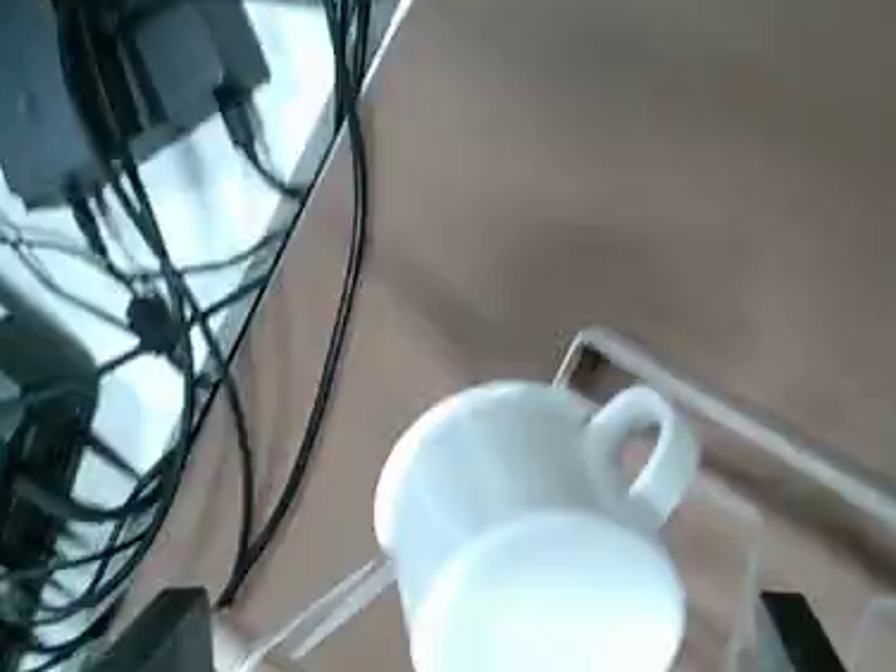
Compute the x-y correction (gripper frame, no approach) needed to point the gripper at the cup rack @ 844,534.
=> Move 120 millimetres right and 59 millimetres down.
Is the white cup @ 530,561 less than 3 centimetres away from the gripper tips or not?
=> No
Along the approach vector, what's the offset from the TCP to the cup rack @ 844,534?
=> 185 millimetres along the approach axis.
